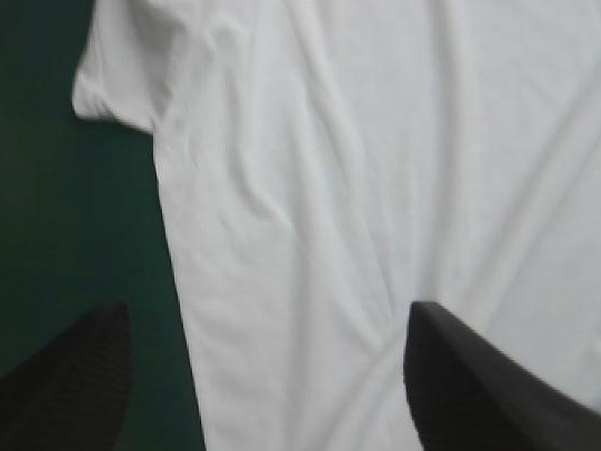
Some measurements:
Query: State the lateral offset of the sleeve @ (129, 70) with respect to the gripper tips. (in centimetres) Leave out the unit. Count right as positive.
Result: -9.4
Query: Give the distance from the end effector fingertips to the T-shirt @ (386, 133). (in centimetres) Leave out the unit.
Result: 27.3
Query: Along the approach direction, how far must the gripper still advance to reach the sleeve @ (129, 70), in centimetres? Leave out the unit.
Result: 28.7
